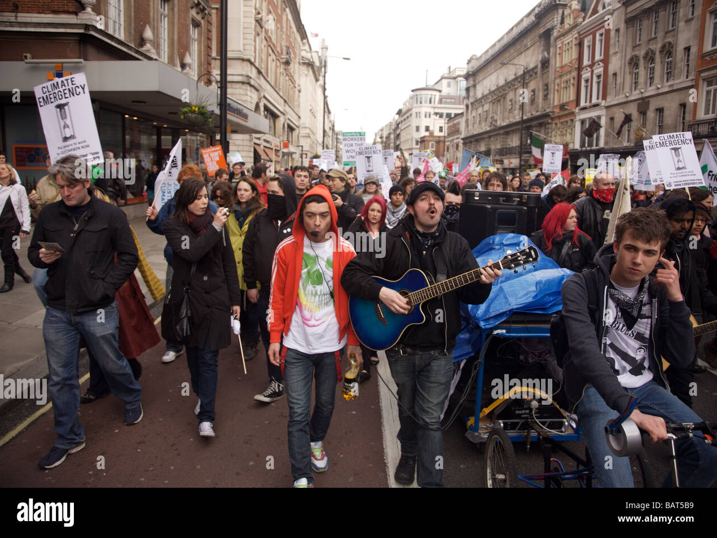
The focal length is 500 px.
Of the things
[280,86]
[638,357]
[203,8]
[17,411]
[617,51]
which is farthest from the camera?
[280,86]

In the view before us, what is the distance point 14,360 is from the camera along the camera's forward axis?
546 cm

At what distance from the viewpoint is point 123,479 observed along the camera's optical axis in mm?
3570

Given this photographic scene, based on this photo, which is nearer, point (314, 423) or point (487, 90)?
point (314, 423)

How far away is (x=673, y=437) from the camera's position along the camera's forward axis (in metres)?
2.34

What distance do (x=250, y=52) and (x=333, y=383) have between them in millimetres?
30995

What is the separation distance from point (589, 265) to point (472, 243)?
162 cm

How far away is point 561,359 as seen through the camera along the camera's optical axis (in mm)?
2984

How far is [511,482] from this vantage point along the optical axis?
10.1ft

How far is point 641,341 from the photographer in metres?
2.85

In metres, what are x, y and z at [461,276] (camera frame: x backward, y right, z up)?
(-3.19, 0.65, -0.05)

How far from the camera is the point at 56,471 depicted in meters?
3.66

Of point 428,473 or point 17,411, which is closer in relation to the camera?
point 428,473

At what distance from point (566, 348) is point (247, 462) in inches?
97.9

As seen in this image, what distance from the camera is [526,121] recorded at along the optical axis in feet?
193

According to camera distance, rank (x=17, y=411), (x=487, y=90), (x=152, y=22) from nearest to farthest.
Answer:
(x=17, y=411), (x=152, y=22), (x=487, y=90)

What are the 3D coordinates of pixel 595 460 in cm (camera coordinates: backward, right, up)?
(-266, 126, -102)

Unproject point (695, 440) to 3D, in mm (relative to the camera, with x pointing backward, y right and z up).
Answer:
(-2685, 1794, -911)

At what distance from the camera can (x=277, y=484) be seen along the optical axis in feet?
11.7

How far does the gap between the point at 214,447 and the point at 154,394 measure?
1.36m
